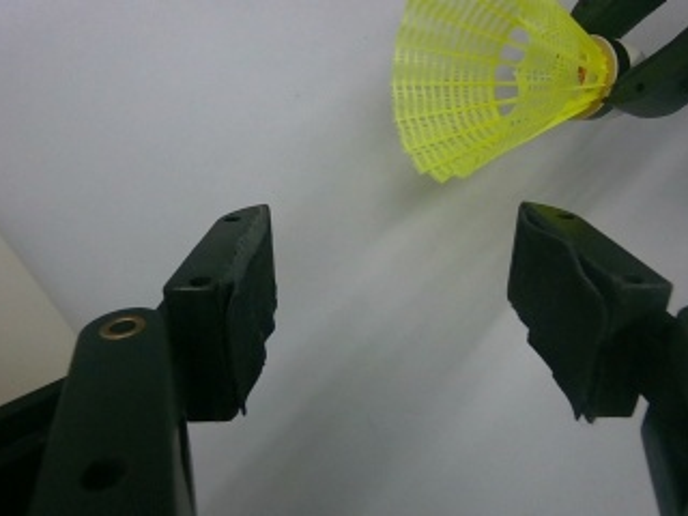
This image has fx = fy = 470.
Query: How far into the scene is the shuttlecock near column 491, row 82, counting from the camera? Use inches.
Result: 5.9 inches.
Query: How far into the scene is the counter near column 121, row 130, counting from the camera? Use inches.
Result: 7.6 inches.
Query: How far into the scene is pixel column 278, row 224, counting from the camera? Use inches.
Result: 7.1 inches.
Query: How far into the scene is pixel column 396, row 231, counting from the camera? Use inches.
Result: 7.1 inches.
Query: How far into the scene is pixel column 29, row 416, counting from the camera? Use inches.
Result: 2.8 inches.
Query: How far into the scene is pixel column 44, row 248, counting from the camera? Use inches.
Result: 6.8 inches.
